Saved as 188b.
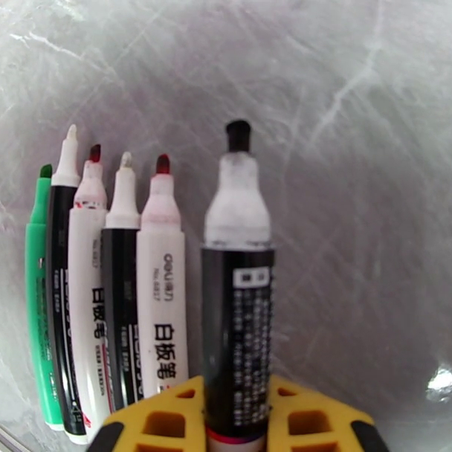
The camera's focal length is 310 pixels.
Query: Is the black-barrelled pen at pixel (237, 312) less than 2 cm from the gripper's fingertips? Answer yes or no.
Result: no
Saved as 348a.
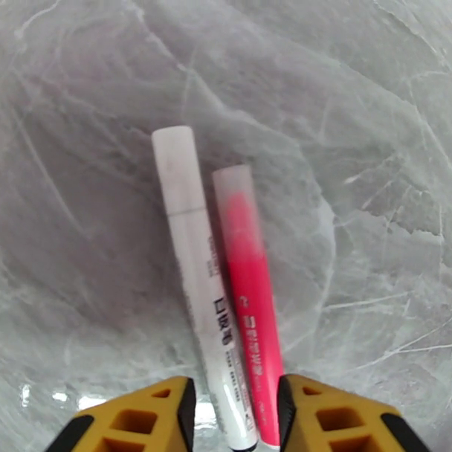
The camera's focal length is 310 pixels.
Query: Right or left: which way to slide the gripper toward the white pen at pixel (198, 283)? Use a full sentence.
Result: In this image, the white pen at pixel (198, 283) sits on the gripper's left.
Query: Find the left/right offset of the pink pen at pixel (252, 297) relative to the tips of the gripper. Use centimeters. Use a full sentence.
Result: Taken left-right from the claw, the pink pen at pixel (252, 297) is located 0.3 cm right.
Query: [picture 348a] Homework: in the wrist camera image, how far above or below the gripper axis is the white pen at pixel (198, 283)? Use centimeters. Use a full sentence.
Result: In the gripper's frame, the white pen at pixel (198, 283)'s up/down displacement from the approach line is 1.9 cm up.
